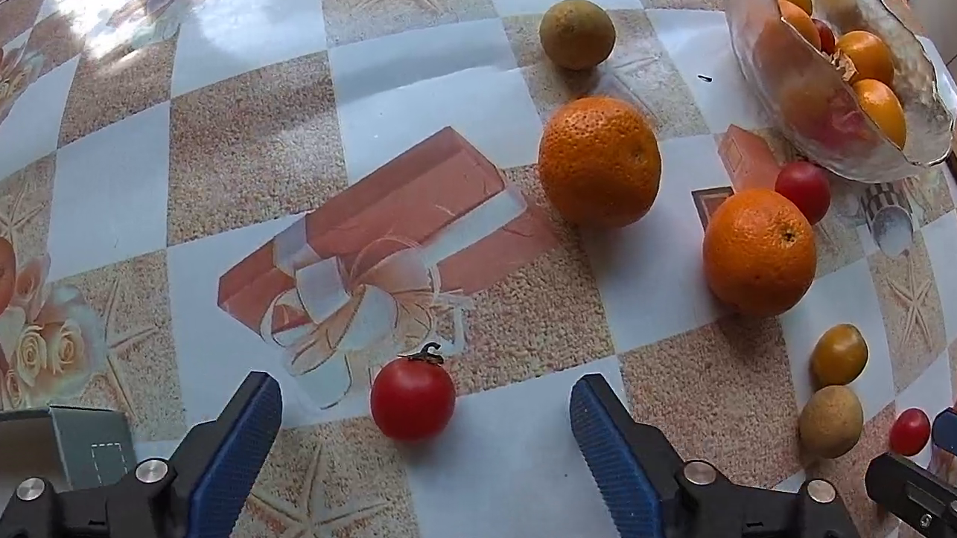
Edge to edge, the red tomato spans 0.9 inches.
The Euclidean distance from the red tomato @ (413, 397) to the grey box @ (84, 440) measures 3.8 inches.
